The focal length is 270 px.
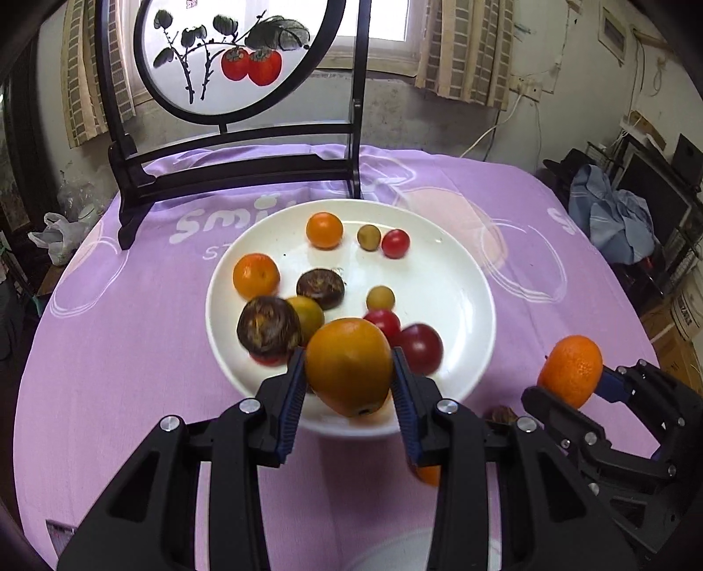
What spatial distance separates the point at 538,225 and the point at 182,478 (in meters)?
0.486

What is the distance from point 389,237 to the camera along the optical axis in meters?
0.274

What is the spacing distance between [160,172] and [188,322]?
0.363m

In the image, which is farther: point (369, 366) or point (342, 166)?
point (342, 166)

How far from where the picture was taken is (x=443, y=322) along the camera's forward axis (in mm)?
239

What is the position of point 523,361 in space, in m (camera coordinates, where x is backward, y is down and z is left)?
(-0.219, 0.072, -0.175)

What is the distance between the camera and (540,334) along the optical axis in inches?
9.25

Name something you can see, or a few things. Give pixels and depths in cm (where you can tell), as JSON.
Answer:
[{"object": "round white ceramic plate", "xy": [458, 281], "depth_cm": 26.1}, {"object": "smooth yellow-orange citrus fruit", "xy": [349, 366], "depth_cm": 9.7}, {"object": "black-framed round painted screen", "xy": [233, 56]}, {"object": "purple printed tablecloth", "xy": [132, 343], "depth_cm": 20.2}, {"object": "bright orange dimpled mandarin", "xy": [572, 370], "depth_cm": 9.3}]

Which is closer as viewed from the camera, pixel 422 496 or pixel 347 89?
pixel 422 496

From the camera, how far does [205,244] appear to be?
0.289 meters

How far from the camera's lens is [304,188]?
14.41 inches

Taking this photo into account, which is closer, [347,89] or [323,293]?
[323,293]

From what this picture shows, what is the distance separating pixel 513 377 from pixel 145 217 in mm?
532

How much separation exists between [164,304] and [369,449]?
23.8 cm

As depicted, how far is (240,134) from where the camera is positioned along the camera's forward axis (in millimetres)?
281

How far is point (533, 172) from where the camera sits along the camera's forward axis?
0.981 m

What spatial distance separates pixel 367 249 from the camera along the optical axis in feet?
0.947

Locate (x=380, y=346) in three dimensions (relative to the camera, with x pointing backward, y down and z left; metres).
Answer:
(-0.105, 0.023, -0.013)
